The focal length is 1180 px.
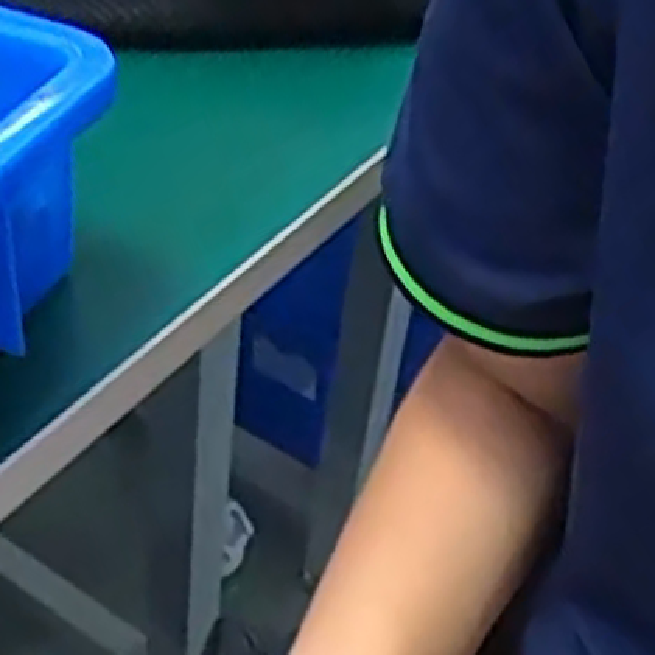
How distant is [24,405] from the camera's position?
0.345 metres

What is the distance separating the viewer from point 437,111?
0.338 m

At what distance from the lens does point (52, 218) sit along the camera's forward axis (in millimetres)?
347

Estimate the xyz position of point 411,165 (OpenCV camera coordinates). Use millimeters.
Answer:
(25, -47, 348)

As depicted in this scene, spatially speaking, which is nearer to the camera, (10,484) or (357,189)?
(10,484)

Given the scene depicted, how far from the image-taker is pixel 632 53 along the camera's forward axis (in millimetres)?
272

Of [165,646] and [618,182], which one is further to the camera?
[165,646]

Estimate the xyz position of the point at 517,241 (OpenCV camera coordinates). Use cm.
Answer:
(5.2, -2.4, 33.1)

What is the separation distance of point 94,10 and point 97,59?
150mm

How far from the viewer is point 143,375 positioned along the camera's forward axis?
358 millimetres

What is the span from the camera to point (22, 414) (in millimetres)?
340

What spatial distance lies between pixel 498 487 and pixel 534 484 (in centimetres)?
1.2

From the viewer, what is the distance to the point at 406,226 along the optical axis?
36.0 cm

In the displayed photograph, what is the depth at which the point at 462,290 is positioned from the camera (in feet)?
1.134

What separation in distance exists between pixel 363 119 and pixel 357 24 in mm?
49

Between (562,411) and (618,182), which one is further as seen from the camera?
(562,411)

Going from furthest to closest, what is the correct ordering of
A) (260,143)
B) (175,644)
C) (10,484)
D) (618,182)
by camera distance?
(175,644) → (260,143) → (10,484) → (618,182)

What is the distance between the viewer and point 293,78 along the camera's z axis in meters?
0.479

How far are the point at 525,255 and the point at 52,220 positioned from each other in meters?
0.138

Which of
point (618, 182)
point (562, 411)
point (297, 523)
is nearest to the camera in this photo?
point (618, 182)

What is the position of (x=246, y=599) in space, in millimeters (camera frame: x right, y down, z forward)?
(-72, 242, 1052)

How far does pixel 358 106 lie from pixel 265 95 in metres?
0.038

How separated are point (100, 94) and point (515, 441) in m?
0.180
